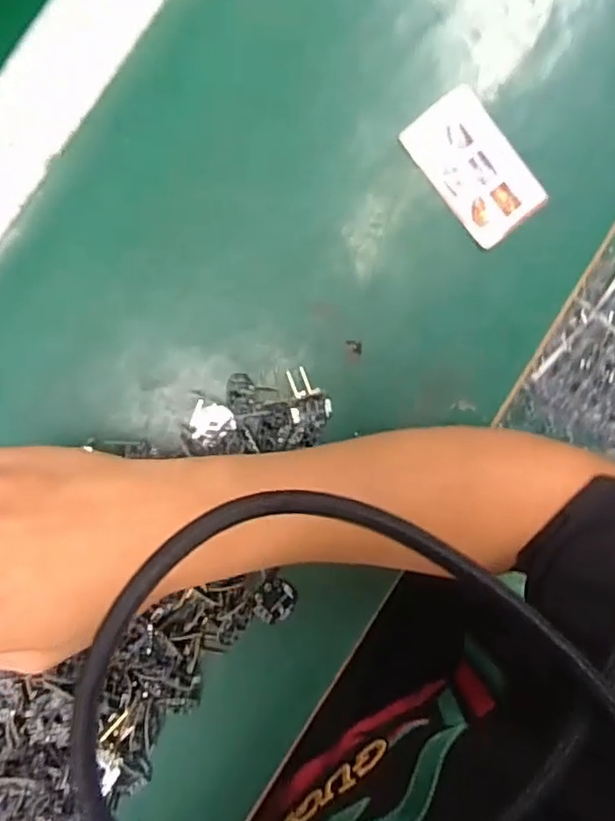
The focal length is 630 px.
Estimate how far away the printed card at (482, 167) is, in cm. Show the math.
Edges: (429, 106), (519, 225)
Physical size ≈ 8.8 cm
Size in pixels = √((519 - 429)² + (225 - 106)²) = 149 px
Depth = focal length × physical size / size in pixels = 630 × 8.8 / 149 = 37.2 cm
